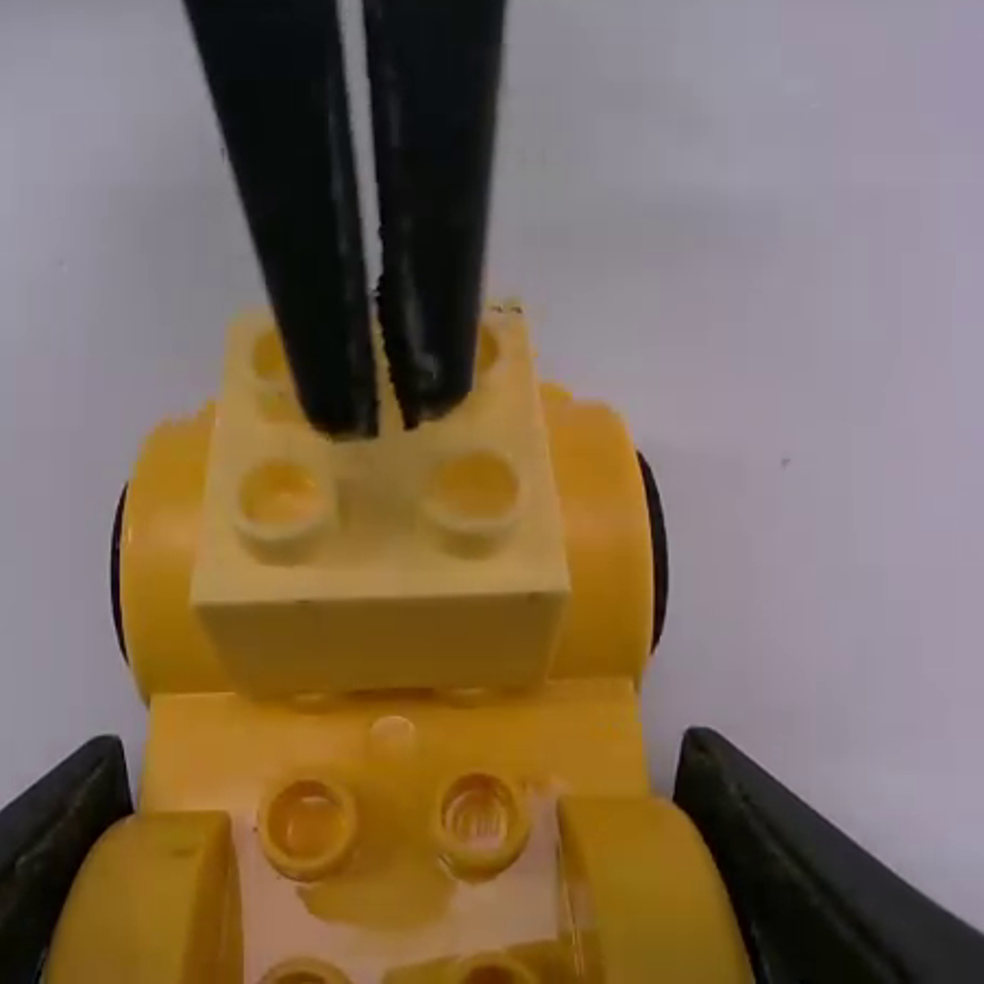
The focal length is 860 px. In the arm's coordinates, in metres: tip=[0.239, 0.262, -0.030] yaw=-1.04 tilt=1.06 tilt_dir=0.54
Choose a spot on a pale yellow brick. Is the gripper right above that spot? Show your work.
Pale yellow brick: at (382, 641)
Going straight down, the gripper lands at: (407, 784)
Gap right in the image ≈ -0.002 m
Gap up in the image ≈ 0.007 m
Image right, in the arm's axes = (cos(yaw), sin(yaw)) = (cos(-1.04), sin(-1.04)) = (0.506, -0.862)
Image up, in the arm's axes = (-sin(yaw), cos(yaw)) = (0.862, 0.506)
Move = gap right × image right + gap up × image up = -0.002 × (0.506, -0.862) + 0.007 × (0.862, 0.506) = (0.005, 0.005) m
Target = tip + move = (0.239, 0.262) + (0.005, 0.005) = (0.244, 0.267) m
Distance to move = √(0.005² + 0.005²) = 0.007 m
Lined up (within 0.02 m)? 0.007 < 0.02, so yes
